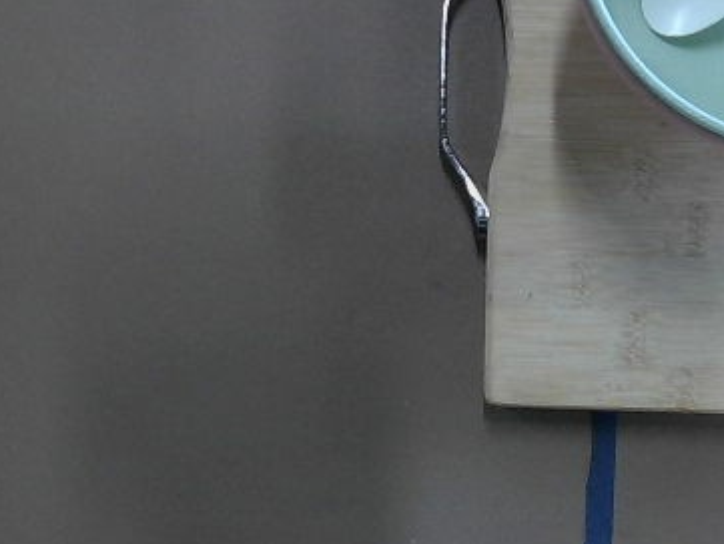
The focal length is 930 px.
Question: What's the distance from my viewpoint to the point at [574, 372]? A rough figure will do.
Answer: About 32 centimetres.

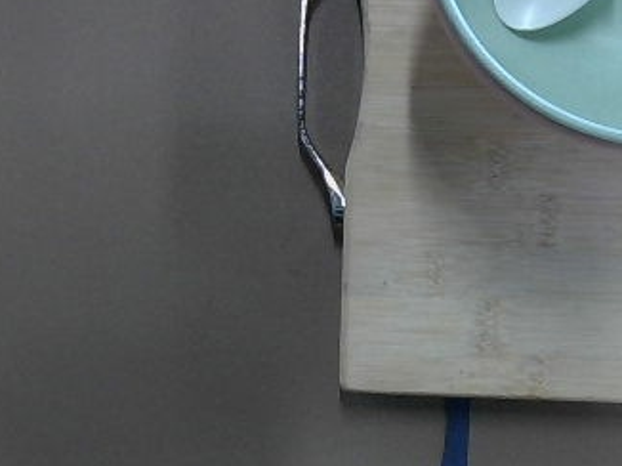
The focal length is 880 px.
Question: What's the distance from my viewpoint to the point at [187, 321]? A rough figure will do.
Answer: About 33 centimetres.

